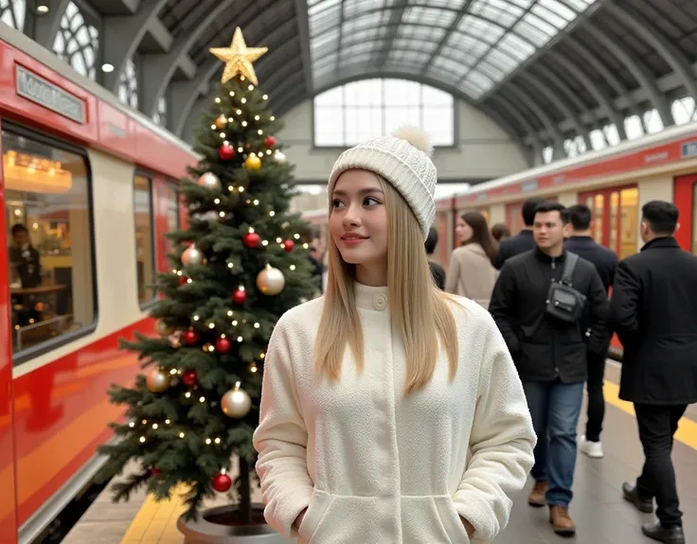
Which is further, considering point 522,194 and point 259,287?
point 522,194

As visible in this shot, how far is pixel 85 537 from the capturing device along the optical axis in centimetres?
443

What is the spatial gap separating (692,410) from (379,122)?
37959 millimetres

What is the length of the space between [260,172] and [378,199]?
221cm

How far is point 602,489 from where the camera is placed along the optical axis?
508cm

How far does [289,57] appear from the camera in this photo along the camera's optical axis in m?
30.8

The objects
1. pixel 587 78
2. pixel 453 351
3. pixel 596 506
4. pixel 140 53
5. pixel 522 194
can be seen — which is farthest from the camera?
pixel 587 78

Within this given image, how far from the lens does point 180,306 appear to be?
3961 millimetres

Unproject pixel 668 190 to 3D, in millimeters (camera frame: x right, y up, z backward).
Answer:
(3250, 828, -8047)

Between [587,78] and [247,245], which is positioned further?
[587,78]

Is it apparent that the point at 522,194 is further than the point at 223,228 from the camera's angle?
Yes

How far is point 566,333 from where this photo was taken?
4.39 metres

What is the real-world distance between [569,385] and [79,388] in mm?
2937

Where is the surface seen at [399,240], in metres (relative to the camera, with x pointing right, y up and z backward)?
(0.12, 0.07, -1.86)

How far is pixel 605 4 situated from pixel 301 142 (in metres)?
21.2

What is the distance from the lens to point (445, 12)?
3425 centimetres

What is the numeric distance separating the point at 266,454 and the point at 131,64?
16.0 metres

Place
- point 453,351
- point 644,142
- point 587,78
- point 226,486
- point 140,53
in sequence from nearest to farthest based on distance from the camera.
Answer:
1. point 453,351
2. point 226,486
3. point 644,142
4. point 140,53
5. point 587,78

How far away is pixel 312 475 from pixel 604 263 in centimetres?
430

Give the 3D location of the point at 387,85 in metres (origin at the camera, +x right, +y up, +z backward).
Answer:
(2.21, 10.48, -44.47)

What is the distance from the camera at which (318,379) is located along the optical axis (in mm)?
1840

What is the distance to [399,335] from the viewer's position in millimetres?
1887

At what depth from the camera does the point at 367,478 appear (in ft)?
5.92
